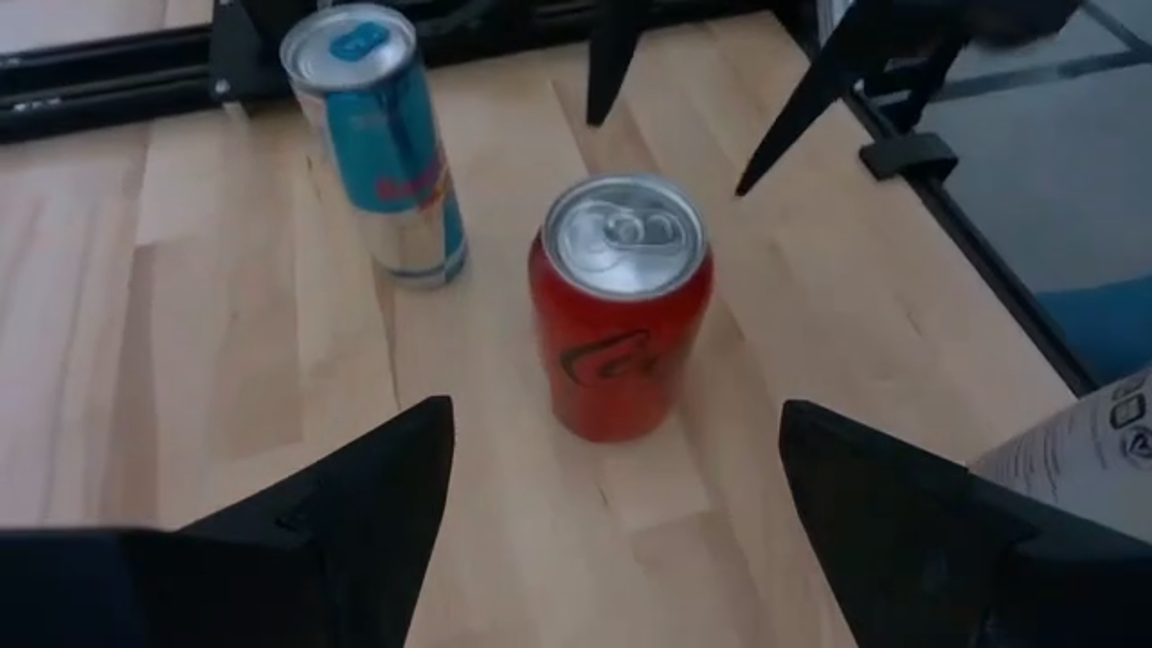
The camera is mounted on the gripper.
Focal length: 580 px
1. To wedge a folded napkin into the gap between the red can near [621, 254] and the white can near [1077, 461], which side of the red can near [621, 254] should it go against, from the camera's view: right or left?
right
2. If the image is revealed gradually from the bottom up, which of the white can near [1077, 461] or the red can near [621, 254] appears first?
the white can
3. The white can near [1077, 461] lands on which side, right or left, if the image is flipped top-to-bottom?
right
